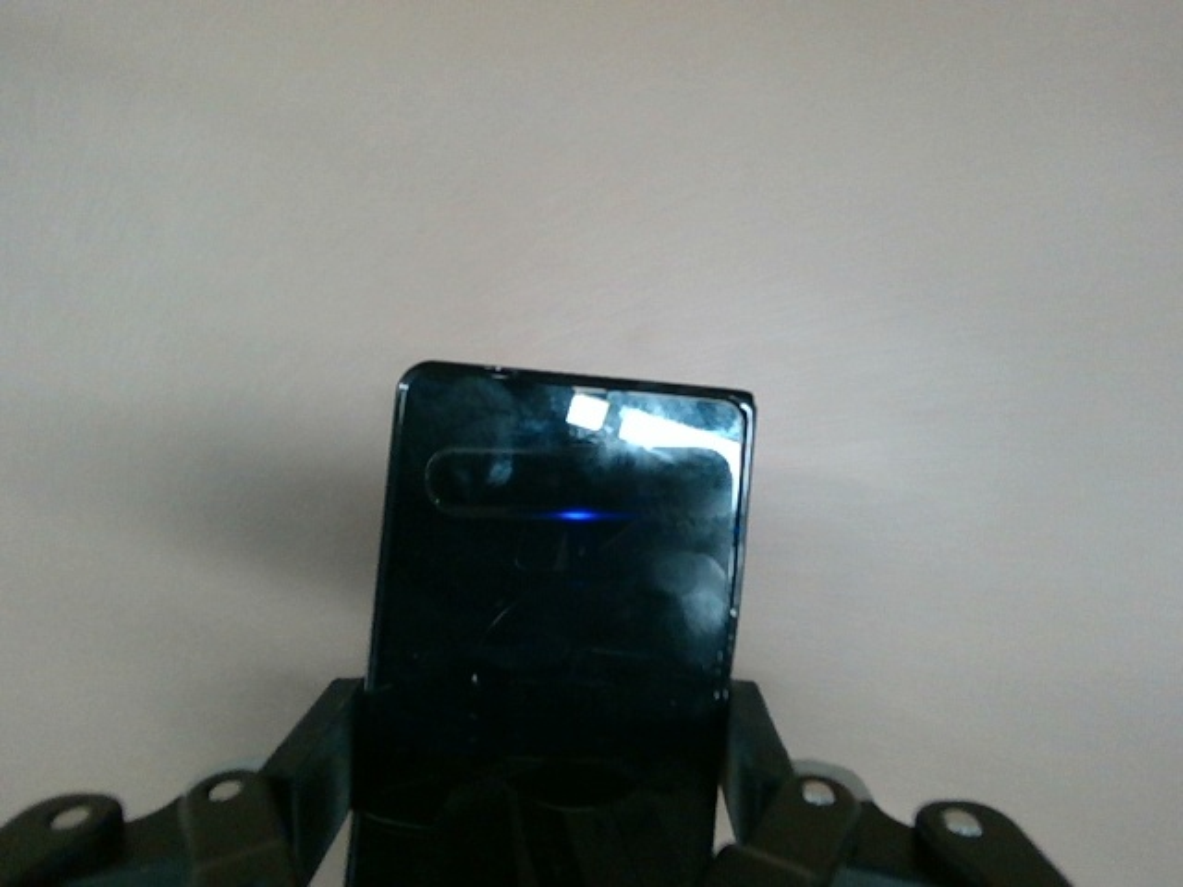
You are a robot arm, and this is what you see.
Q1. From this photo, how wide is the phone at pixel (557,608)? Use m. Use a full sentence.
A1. The width of the phone at pixel (557,608) is 0.069 meters.

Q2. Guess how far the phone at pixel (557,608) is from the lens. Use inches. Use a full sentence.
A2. Seen from the camera, the phone at pixel (557,608) lies at a depth of 5.4 inches.

